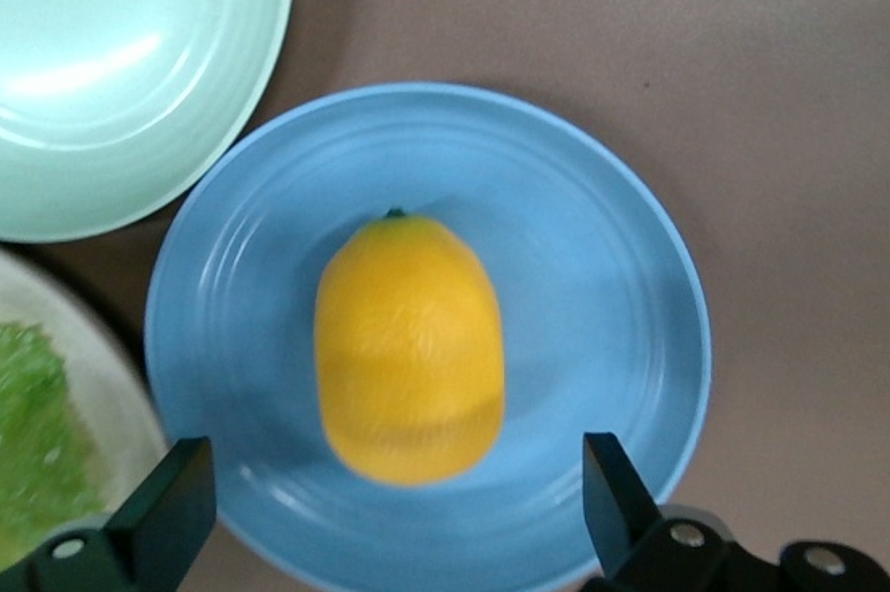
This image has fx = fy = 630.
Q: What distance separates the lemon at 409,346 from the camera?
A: It's roughly 6.9 inches from the lens.
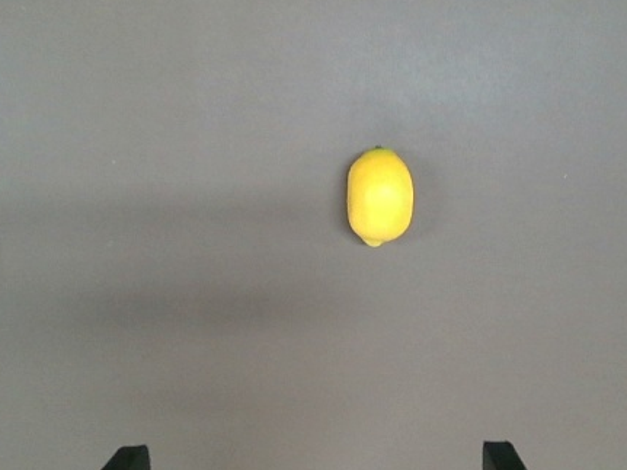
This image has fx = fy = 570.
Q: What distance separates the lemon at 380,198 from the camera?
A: It's roughly 19.7 inches from the lens.
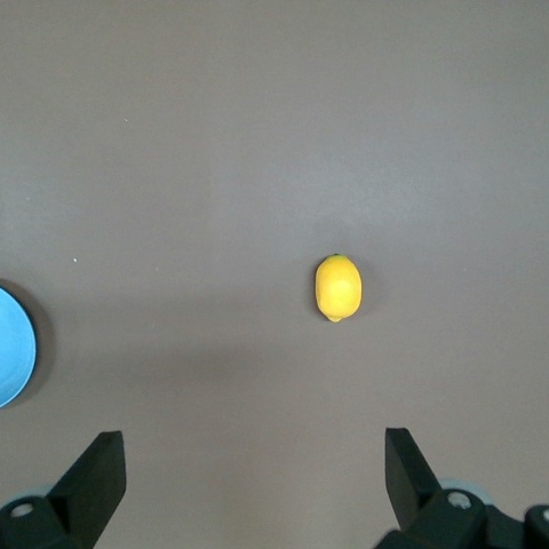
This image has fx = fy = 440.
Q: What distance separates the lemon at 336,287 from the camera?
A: It's roughly 23.0 inches from the lens.
